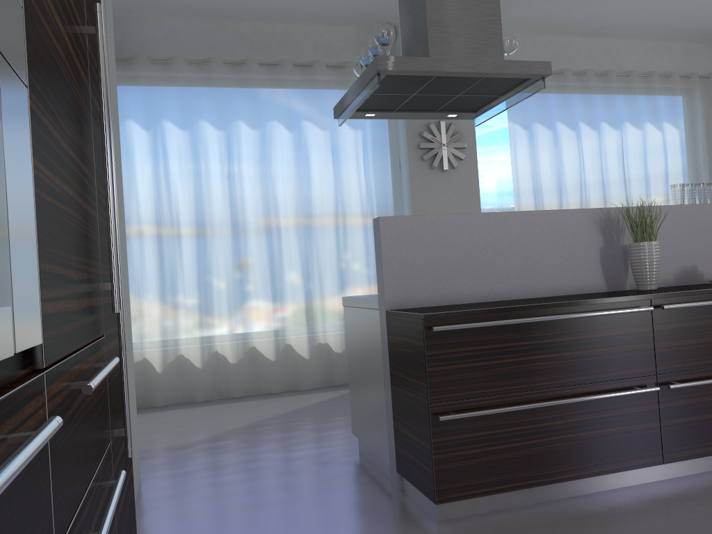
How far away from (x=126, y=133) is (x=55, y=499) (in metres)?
4.96

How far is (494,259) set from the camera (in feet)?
10.1

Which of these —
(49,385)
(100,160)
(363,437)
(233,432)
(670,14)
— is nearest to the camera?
(49,385)

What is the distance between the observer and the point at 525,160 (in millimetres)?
6478

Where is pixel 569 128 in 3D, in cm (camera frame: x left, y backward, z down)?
(-230, -664, -149)

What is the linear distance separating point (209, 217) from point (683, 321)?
4.05m

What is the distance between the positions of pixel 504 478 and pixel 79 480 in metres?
1.80

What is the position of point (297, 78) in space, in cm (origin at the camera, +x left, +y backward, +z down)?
(56, -588, -180)

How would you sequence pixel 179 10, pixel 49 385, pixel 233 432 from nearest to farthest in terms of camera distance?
1. pixel 49 385
2. pixel 233 432
3. pixel 179 10

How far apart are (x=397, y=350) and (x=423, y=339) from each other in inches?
13.2

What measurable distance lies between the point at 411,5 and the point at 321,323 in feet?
10.8

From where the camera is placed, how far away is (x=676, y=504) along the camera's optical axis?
8.30 feet

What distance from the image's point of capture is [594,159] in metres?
6.71

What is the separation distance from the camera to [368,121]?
19.9ft

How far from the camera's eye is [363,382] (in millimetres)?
3377

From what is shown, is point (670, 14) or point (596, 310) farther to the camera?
point (670, 14)

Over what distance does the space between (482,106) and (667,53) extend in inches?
179

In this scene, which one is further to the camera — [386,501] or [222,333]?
[222,333]

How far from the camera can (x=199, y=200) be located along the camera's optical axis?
5.58 m

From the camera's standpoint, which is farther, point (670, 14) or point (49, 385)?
point (670, 14)

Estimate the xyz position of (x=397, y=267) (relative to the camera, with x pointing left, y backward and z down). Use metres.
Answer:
(-0.20, -2.95, 0.00)

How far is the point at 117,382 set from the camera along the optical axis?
6.62ft

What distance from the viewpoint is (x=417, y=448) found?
2.62m
